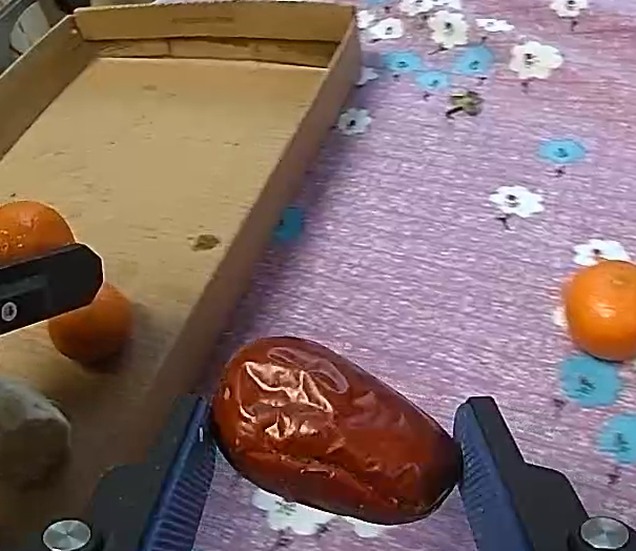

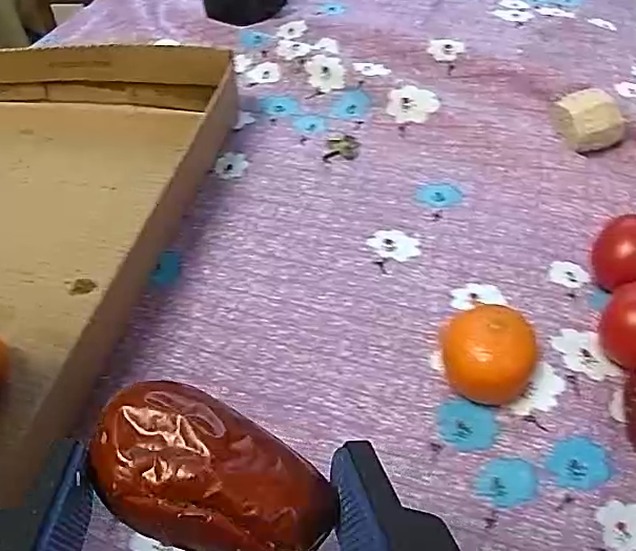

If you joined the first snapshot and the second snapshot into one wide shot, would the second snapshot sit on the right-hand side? Yes
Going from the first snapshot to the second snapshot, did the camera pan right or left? Right
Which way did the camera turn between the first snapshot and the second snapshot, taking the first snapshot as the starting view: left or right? Right
